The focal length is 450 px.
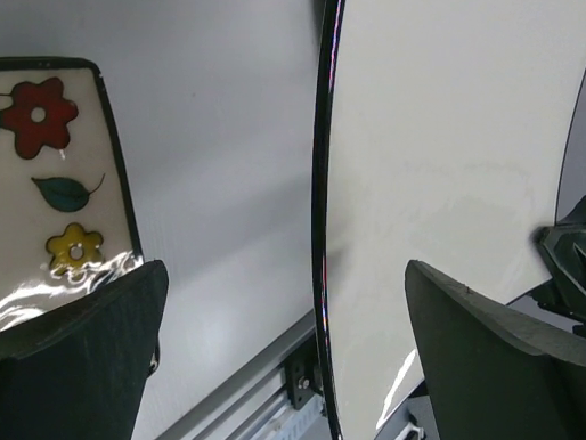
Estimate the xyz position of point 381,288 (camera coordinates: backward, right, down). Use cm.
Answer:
(-17.6, 3.5, 2.7)

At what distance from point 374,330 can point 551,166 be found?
0.542 ft

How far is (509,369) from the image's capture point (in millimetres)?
79

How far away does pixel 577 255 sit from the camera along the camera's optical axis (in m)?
0.299

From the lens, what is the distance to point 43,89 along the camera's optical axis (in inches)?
9.17

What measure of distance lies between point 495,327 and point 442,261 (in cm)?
12.3

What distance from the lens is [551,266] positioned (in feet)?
0.961

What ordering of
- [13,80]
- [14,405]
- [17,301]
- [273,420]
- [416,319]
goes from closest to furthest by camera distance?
[14,405] → [416,319] → [13,80] → [17,301] → [273,420]

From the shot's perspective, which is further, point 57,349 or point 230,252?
point 230,252

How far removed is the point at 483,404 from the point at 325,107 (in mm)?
85

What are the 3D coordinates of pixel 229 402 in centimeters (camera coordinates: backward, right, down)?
(-42.6, -6.0, 17.5)

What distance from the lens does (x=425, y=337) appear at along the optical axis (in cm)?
12.6

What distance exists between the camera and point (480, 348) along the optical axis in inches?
3.56

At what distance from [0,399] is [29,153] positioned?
20.8 centimetres

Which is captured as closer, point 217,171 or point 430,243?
point 430,243

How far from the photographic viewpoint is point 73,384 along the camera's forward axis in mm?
85

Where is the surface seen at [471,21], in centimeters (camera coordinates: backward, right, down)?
(-16.5, 6.6, -7.4)

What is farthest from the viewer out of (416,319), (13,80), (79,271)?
(79,271)

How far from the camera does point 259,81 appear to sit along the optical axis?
409mm

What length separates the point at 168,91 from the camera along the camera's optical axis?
329 millimetres

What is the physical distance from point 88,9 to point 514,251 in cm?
29.7

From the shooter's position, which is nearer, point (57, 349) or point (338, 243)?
point (57, 349)

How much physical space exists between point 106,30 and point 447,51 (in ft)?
0.733
